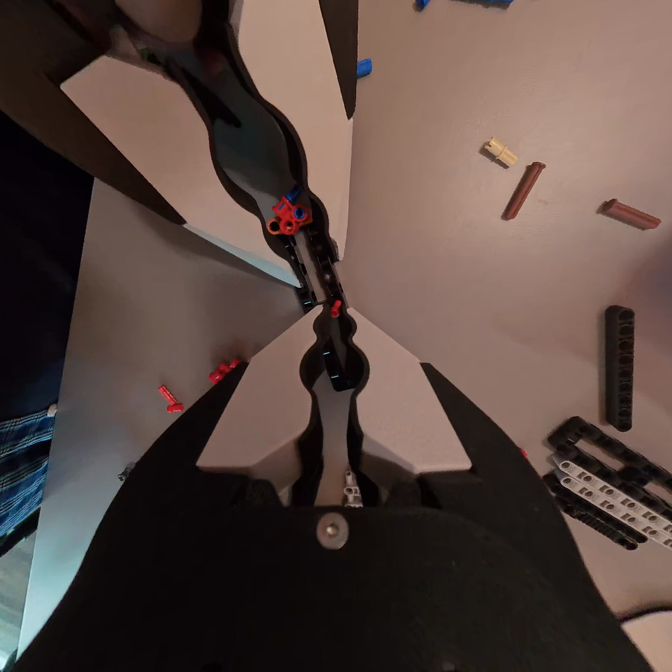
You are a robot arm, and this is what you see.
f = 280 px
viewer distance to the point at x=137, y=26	82 mm.
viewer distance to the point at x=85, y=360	203 mm.
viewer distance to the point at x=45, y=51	62 mm.
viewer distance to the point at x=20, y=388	186 mm.
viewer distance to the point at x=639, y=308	142 mm.
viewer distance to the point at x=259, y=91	81 mm.
